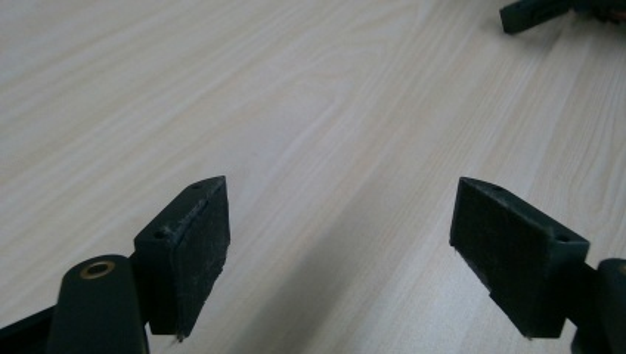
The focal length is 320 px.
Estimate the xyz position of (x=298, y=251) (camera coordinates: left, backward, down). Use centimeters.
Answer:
(0.7, -15.4, 3.6)

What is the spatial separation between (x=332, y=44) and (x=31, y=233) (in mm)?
201

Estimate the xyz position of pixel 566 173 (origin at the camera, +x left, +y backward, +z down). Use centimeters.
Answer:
(-15.6, -19.6, -0.2)

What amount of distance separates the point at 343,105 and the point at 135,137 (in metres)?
0.120

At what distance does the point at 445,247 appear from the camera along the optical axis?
0.540 ft

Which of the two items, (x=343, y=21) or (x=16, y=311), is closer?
(x=16, y=311)

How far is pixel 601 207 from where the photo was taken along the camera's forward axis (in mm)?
188

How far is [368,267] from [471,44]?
196 mm

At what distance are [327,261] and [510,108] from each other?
0.549ft

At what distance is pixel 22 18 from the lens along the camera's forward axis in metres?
0.199

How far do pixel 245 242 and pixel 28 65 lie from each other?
0.166 meters

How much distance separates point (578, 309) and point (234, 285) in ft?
0.398

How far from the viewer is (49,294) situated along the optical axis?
133 millimetres

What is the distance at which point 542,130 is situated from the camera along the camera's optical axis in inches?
8.31

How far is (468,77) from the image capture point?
22.7cm

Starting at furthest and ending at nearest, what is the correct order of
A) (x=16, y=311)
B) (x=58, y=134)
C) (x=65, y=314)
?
(x=58, y=134)
(x=16, y=311)
(x=65, y=314)

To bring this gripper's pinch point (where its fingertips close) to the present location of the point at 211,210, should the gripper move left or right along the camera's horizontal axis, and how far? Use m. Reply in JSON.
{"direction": "left", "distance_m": 0.036}

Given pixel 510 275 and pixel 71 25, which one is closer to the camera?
pixel 510 275

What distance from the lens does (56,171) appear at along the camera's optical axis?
157 mm

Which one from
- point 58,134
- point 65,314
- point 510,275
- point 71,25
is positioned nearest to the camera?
point 65,314

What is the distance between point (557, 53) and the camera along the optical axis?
25.2 cm

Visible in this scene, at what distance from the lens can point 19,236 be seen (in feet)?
0.466

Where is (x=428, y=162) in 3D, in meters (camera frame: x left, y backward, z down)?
(-0.068, -0.187, -0.008)

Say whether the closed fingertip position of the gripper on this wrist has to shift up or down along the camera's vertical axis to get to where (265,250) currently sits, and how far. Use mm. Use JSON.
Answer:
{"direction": "down", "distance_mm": 27}

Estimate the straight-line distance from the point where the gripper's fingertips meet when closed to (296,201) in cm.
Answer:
5.6

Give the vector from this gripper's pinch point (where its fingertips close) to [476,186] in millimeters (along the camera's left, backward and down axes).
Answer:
(-35, 26, -5)

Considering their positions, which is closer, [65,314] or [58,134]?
[65,314]
